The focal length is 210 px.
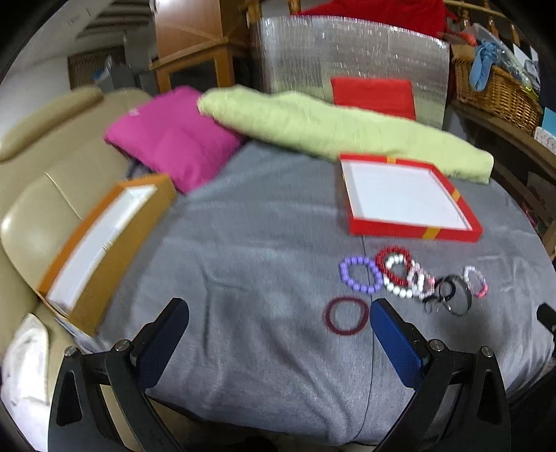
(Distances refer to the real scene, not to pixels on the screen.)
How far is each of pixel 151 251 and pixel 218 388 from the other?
0.256 metres

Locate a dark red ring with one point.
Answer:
(346,315)

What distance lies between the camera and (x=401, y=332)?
0.072 metres

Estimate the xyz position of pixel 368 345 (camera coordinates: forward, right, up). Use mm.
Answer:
(193, 98, -114)

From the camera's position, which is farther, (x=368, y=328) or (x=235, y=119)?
(x=235, y=119)

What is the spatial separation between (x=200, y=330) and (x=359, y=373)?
185mm

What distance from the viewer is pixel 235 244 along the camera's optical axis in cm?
31.3

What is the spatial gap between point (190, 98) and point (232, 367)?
697 millimetres

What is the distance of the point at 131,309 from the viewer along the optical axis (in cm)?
25.3

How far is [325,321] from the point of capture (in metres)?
0.219

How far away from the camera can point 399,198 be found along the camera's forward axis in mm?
361

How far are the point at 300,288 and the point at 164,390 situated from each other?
0.693 ft

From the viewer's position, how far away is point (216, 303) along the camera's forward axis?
24.8cm

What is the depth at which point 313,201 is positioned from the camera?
0.381m

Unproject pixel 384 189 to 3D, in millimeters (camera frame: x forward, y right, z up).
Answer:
(387, 218, 100)

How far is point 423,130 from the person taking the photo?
48.8cm

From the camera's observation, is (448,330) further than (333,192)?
No

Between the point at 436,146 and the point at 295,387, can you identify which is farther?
the point at 436,146
